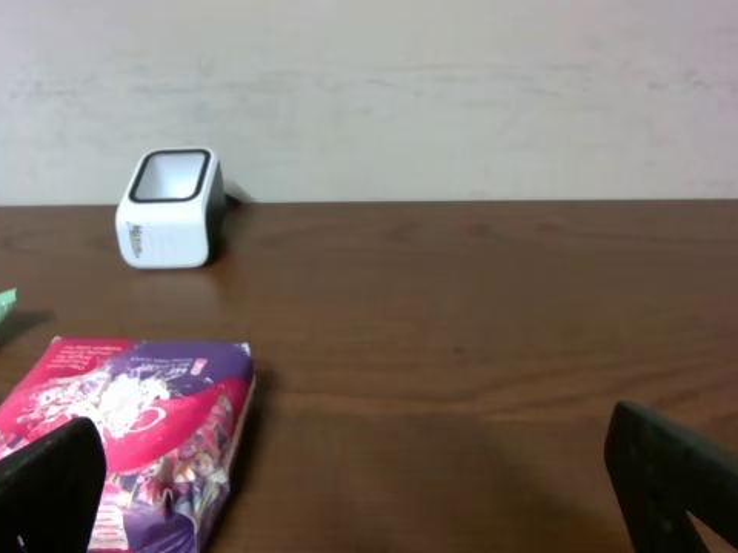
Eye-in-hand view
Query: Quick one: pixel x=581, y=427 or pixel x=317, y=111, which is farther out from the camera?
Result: I think pixel x=317, y=111.
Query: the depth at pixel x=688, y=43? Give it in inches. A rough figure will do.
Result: Depth: 20 inches.
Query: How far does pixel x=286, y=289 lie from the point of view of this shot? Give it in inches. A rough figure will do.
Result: About 18 inches.
